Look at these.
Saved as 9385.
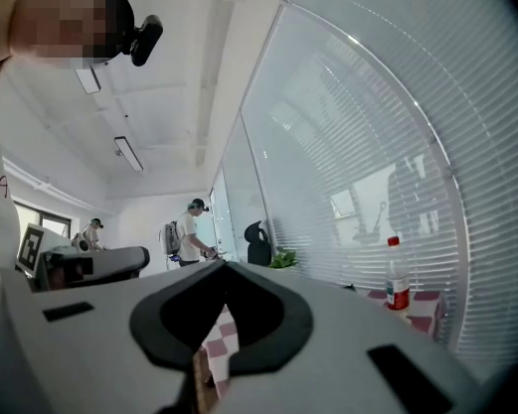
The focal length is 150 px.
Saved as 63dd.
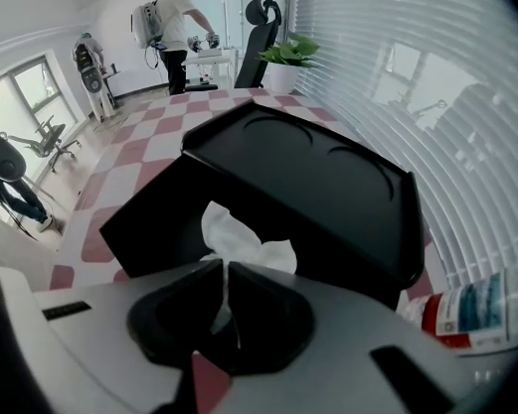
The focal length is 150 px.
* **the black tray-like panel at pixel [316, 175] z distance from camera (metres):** 0.14
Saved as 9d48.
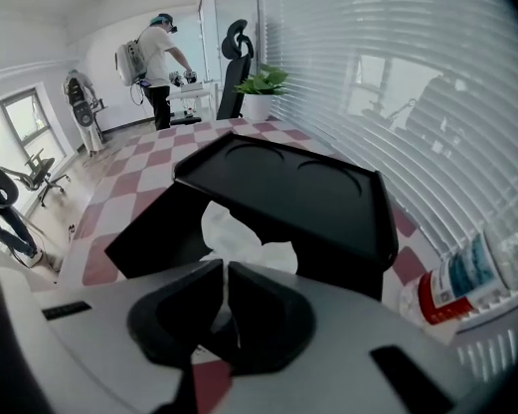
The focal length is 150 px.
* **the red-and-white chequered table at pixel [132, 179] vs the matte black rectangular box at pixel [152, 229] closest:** matte black rectangular box
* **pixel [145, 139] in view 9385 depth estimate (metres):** 2.55
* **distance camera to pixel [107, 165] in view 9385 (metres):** 2.61
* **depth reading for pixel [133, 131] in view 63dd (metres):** 0.26
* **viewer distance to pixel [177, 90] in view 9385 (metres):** 1.85
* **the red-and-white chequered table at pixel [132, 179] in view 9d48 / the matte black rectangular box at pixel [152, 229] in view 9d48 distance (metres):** 0.20
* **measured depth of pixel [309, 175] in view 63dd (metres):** 0.14
